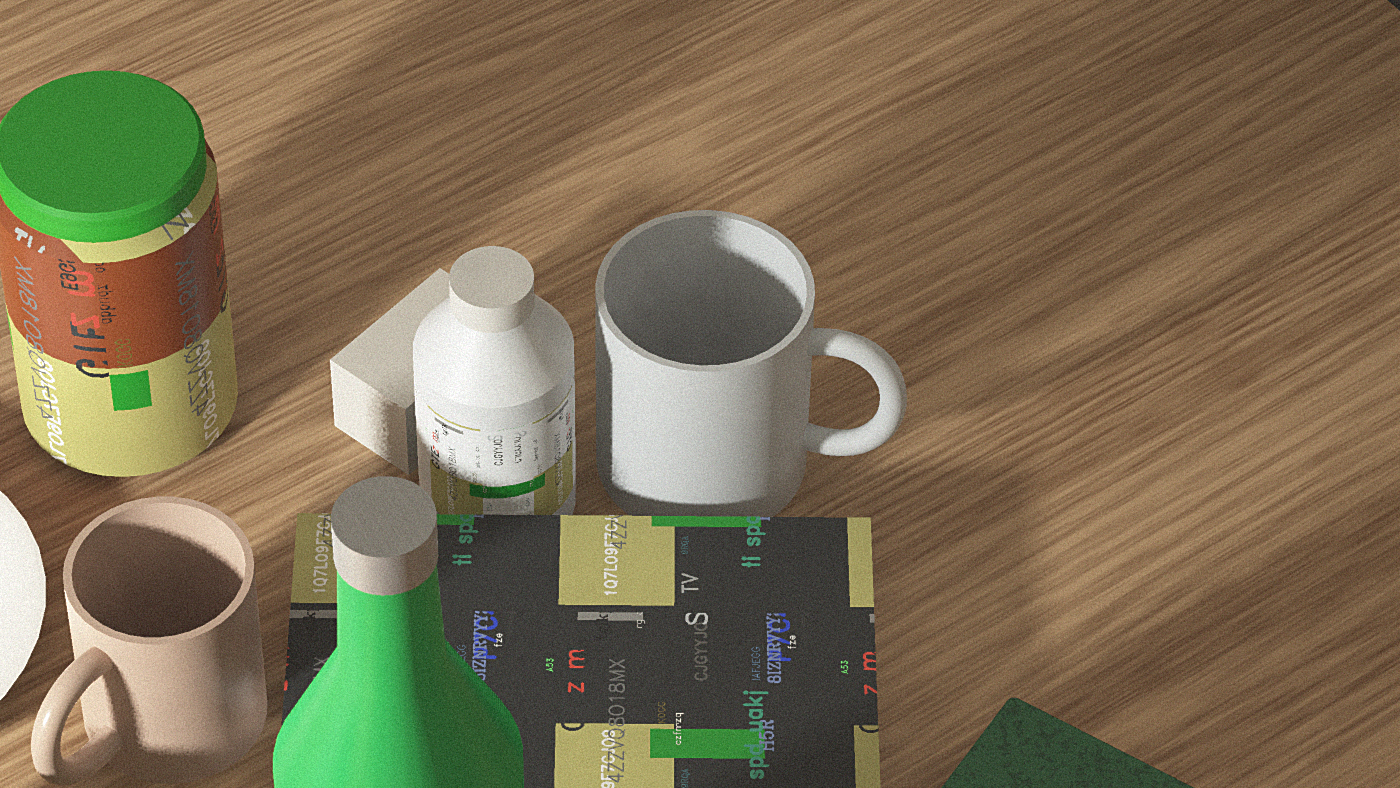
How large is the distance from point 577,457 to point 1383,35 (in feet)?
1.32

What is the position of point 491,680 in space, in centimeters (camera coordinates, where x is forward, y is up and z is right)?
(156.1, -10.1, -7.4)

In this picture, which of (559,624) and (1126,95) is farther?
(1126,95)

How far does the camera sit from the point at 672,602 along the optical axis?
1586 mm

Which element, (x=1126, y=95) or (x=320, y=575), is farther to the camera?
(x=1126, y=95)

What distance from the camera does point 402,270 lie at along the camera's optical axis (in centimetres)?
172.5

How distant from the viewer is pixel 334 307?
1.71 metres

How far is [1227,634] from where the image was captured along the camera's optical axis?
5.289ft

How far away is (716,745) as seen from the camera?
60.77 inches

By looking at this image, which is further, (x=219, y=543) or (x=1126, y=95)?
(x=1126, y=95)

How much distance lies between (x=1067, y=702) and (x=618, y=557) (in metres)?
0.17

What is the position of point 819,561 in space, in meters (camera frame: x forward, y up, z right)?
(1.599, -0.061, 0.043)

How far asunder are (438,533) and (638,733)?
0.381 feet

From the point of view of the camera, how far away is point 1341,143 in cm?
177.9

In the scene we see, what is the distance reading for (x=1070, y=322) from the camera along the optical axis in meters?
1.71

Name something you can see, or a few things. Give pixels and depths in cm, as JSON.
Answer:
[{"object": "jar", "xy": [115, 273], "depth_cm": 156.3}]

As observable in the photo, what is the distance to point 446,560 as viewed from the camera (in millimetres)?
1597

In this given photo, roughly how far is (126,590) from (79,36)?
326mm
